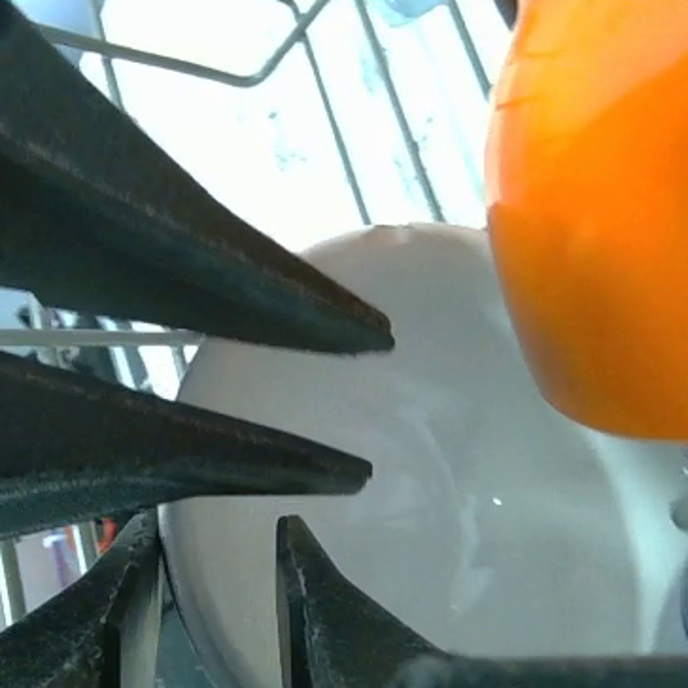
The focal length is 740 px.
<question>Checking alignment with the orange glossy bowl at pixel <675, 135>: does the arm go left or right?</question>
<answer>right</answer>
